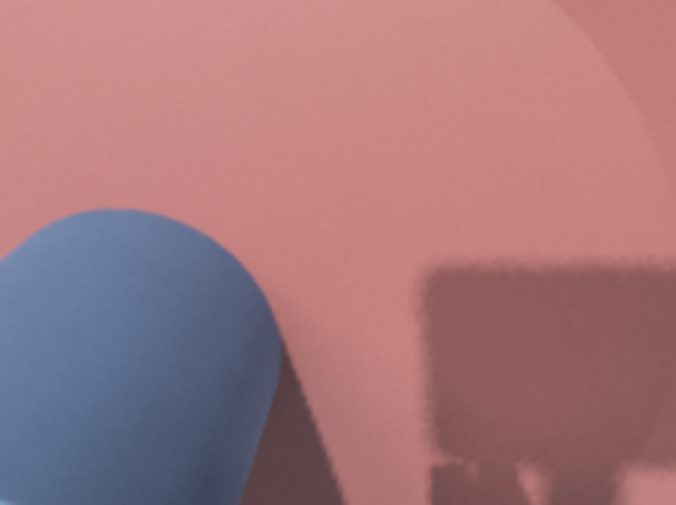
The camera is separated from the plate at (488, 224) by 13.1 centimetres.
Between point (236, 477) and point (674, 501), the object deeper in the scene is point (674, 501).
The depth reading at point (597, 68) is 12.1 centimetres.
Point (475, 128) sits 12.6 centimetres from the camera.
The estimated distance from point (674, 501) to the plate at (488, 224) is 6.2 centimetres.
